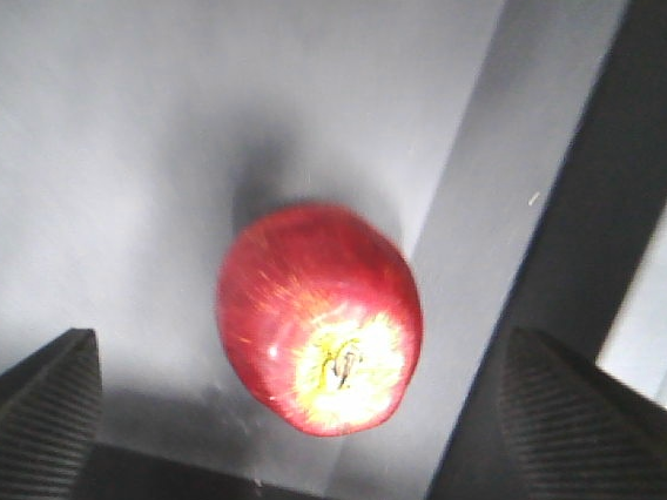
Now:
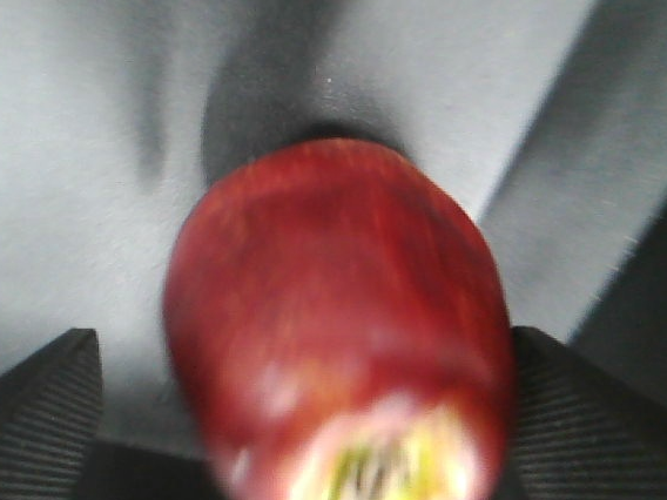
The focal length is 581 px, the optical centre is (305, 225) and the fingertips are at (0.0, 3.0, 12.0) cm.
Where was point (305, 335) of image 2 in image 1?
[302, 284]
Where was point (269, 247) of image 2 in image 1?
[281, 247]
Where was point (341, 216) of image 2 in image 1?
[319, 230]
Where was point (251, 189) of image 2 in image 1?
[268, 226]
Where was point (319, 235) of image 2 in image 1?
[308, 239]
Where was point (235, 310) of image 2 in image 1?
[263, 278]
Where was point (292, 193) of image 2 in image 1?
[291, 224]
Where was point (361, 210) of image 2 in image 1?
[330, 227]
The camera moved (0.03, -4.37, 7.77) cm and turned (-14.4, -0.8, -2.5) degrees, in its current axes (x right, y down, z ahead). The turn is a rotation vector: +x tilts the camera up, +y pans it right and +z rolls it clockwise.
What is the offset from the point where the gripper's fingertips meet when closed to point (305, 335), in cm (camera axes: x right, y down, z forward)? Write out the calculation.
Match in image 1: (302, 284)
Lens distortion: small
With the camera's turn undone = (302, 284) rotated by (14.4, 0.8, 2.5) degrees = (311, 137)
Shift in y = 137 − 335 = -198 px
Pixels from centre = 137 − 225 = -88 px
Depth = (focal length × move down − pixels from centre × move ahead) ÷ shift = (581 × (-4.37) − (-88) × 7.77) ÷ (-198) = (-2538.97 − (-683.76)) ÷ (-198) = -1855.21 ÷ (-198) = 9.4 cm
Right of the camera = (x − centre x) × depth ÷ focal length = (305 − 305) × 9.4 ÷ 581 = 0.0 cm
Down from the camera = (y − centre y) × depth ÷ focal length = (335 − 225) × 9.4 ÷ 581 = 1.8 cm
Offset = (right, down, depth) − fingertips = (0.0, 1.8, 9.4) − (0.0, 3.0, 12.0) = (0.0, -1.2, -2.6) cm
Between the fingers? no
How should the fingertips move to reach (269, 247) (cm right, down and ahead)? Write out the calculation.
Match in image 1: (281, 247)
Lens distortion: small
With the camera's turn undone = (281, 247) rotated by (14.4, 0.8, 2.5) degrees = (291, 98)
Shift in y = 98 − 247 = -149 px
Pixels from centre = 98 − 225 = -127 px
Depth = (focal length × move down − pixels from centre × move ahead) ÷ shift = (581 × (-4.37) − (-127) × 7.77) ÷ (-149) = (-2538.97 − (-986.79)) ÷ (-149) = -1552.18 ÷ (-149) = 10.4 cm
Right of the camera = (x − centre x) × depth ÷ focal length = (269 − 305) × 10.4 ÷ 581 = -0.6 cm
Down from the camera = (y − centre y) × depth ÷ focal length = (247 − 225) × 10.4 ÷ 581 = 0.4 cm
Offset = (right, down, depth) − fingertips = (-0.6, 0.4, 10.4) − (0.0, 3.0, 12.0) = (-0.6, -2.6, -1.6) cm
Between the fingers? no
